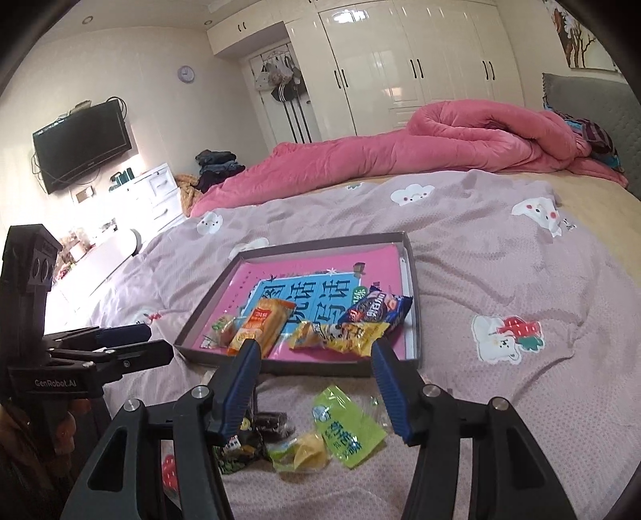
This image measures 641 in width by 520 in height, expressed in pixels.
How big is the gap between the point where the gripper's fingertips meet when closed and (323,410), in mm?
108

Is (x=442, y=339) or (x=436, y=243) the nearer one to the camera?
(x=442, y=339)

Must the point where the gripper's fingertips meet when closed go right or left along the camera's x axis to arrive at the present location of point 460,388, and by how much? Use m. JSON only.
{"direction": "right", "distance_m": 0.125}

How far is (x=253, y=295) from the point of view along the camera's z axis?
38.2 cm

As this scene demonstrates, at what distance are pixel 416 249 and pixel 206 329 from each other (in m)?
0.343

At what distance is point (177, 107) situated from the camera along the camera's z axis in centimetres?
167.7

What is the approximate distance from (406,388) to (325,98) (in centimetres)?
284.3

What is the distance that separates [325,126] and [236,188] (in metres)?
2.081

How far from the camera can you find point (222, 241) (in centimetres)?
57.7

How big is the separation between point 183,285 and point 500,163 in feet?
3.144

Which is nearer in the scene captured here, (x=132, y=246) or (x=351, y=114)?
(x=132, y=246)

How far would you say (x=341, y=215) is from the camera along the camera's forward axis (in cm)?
49.3

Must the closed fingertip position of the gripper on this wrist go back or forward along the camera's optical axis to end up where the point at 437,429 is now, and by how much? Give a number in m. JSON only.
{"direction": "back", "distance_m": 0.073}

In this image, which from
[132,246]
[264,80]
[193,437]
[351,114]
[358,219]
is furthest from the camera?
[264,80]

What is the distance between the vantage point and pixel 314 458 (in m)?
0.156

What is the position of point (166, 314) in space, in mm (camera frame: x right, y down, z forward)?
(-293, 68, 411)

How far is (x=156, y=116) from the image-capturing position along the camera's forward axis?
1.487 metres

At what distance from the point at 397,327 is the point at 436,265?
0.119 m

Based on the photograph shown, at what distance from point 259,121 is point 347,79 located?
5.298 ft

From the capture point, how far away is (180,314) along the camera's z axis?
0.399 meters

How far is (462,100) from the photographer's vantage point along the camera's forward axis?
647mm

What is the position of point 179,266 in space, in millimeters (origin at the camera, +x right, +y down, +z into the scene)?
(-337, -33, 533)

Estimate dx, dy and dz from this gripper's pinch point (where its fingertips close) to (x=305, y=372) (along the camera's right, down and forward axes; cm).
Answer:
(-1.4, 5.6, 10.5)

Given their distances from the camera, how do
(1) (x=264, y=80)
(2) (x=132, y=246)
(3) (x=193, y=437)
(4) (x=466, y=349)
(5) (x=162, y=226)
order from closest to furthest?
(3) (x=193, y=437), (4) (x=466, y=349), (2) (x=132, y=246), (5) (x=162, y=226), (1) (x=264, y=80)

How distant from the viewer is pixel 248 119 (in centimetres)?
276.2

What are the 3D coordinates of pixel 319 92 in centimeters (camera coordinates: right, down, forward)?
(1.9, -201.3, 207.4)
